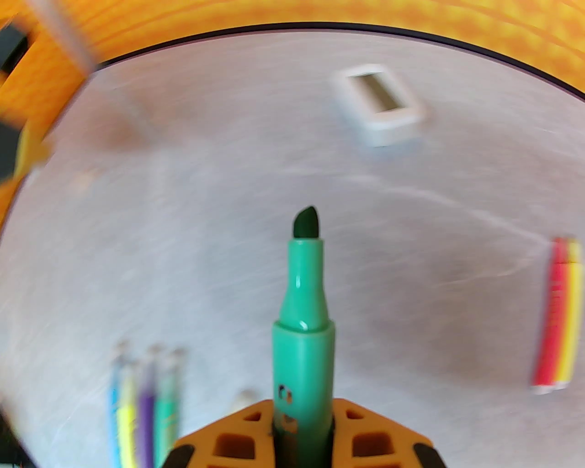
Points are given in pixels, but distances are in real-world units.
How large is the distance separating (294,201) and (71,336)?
27.0cm

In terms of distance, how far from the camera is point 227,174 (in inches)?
10.47

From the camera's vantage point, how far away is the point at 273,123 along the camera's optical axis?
276 mm

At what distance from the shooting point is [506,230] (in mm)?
196

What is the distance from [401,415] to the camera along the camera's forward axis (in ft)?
0.564

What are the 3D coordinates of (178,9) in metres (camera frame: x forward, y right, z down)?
(0.361, -0.202, -0.417)

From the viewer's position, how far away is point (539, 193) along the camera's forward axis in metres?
0.197

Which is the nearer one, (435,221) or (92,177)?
(435,221)

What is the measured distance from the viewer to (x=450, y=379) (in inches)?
6.79

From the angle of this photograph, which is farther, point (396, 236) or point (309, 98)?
point (309, 98)

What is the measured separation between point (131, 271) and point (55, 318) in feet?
0.455

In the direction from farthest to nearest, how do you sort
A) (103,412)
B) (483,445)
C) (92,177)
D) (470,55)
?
(92,177)
(470,55)
(103,412)
(483,445)

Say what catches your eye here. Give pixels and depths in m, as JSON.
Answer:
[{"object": "green pen", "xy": [303, 347], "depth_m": 0.062}]

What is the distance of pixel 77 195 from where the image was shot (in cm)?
31.9

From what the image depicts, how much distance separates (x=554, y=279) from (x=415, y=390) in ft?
0.457

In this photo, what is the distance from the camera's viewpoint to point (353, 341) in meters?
0.196

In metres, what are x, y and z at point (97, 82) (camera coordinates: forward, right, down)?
(0.444, -0.409, -0.347)

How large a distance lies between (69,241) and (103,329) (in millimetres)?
138
